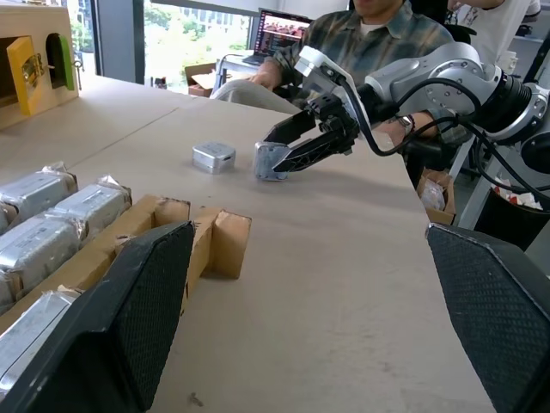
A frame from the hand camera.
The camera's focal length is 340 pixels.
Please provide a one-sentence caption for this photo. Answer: A robotic arm handles a small silvery object on a table while a person in a plaid shirt sits behind it.
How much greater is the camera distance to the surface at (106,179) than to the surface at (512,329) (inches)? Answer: Around 7.3 inches.
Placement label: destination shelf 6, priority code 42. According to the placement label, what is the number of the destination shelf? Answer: The destination is shelf 6.
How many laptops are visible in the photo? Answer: There is one laptop visible.
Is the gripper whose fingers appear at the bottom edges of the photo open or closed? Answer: It is open.
